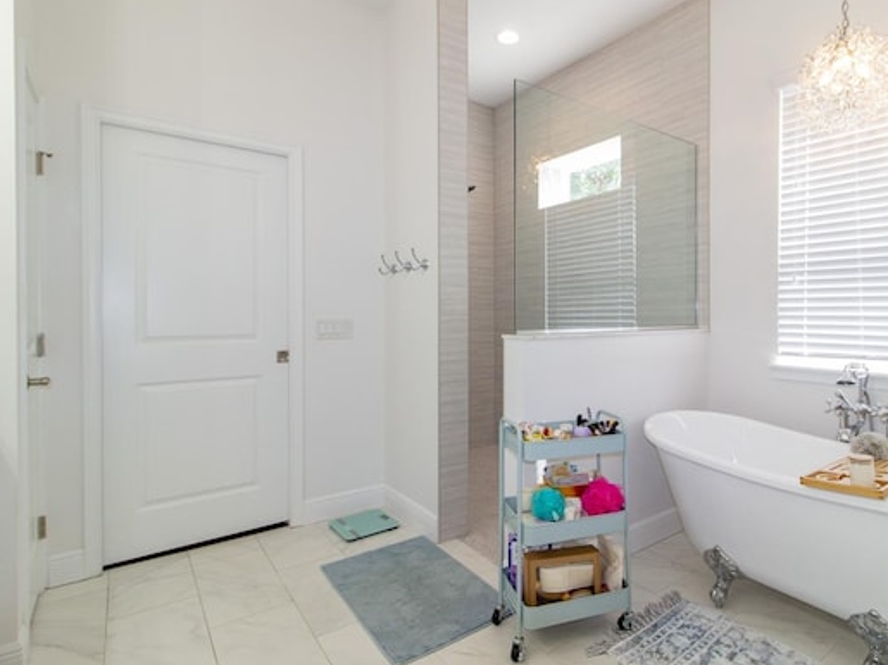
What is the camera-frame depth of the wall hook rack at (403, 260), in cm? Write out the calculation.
Edges: (377, 266), (429, 260)
Actual span across the view ≈ 29.4 cm
Span in the image = √((429 − 377)² + (266 − 260)²) = 52 px
Focal length ≈ 490 px
Distance from the camera = focal length × actual span / span in the image = 490 × 29.4 / 52 = 277.0 cm
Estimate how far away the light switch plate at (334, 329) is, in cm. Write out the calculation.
Edges: (314, 329), (353, 329)
Actual span across the view ≈ 22.6 cm
Span in the image = 353 − 314 = 39 px
Distance from the camera = focal length × actual span / span in the image = 490 × 22.6 / 39 = 283.9 cm
